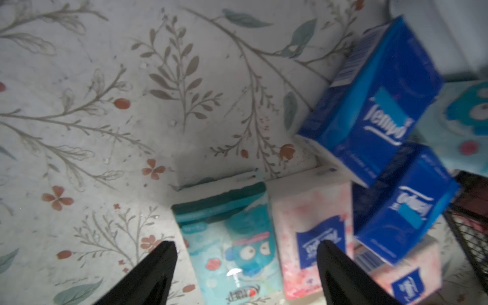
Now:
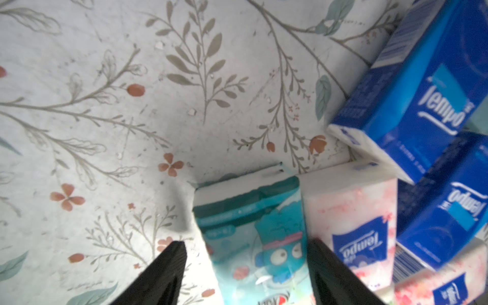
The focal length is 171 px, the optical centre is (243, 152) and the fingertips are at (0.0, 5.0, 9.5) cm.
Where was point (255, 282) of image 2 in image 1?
[226, 274]
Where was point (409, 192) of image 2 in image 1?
[367, 194]
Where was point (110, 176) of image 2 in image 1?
[97, 179]
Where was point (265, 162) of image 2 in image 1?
[240, 167]
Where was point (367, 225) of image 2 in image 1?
[326, 223]
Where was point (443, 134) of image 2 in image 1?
[388, 144]
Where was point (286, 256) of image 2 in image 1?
[254, 253]
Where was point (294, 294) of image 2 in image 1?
[264, 287]
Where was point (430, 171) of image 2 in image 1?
[385, 176]
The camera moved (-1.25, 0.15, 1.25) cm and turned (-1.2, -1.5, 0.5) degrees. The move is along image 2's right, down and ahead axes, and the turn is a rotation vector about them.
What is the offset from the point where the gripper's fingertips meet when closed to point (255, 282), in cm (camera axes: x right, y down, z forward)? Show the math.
Same point in image 1: (226, 274)
Lens distortion: small
With the camera's turn undone = (226, 274) rotated by (1.2, 1.5, -0.5) degrees = (232, 269)
Disparity in x = 232 - 255 = -23 px
Pixels from centre = 232 - 243 = -11 px
Depth = (focal length * move right - pixels from centre * move ahead) / disparity = (171 * (-1.25) - (-11) * 1.25) / (-23) = (-213.75 - (-13.75)) / (-23) = -200 / (-23) = 8.7 cm
Right of the camera: about 0.6 cm
Down from the camera: about 6.2 cm
Offset = (right, down, depth) - fingertips = (0.6, 6.2, 8.7) - (0.0, 5.0, 9.5) = (0.6, 1.2, -0.8) cm
Would closing now pinch that exact spot? yes
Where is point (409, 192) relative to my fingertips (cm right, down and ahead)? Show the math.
Same point in image 1: (367, 194)
Lens distortion: small
With the camera's turn undone = (367, 194) rotated by (1.2, 1.5, -0.5) degrees = (374, 190)
Disparity in x = 374 - 409 = -35 px
Pixels from centre = 374 - 243 = 131 px
Depth = (focal length * move right - pixels from centre * move ahead) / disparity = (171 * (-1.25) - 131 * 1.25) / (-35) = (-213.75 - 163.75) / (-35) = -377.5 / (-35) = 10.8 cm
Right of the camera: about 10.6 cm
Down from the camera: about 2.4 cm
Offset = (right, down, depth) - fingertips = (10.6, 2.4, 10.8) - (0.0, 5.0, 9.5) = (10.6, -2.6, 1.3) cm
Would closing now pinch that exact spot? no
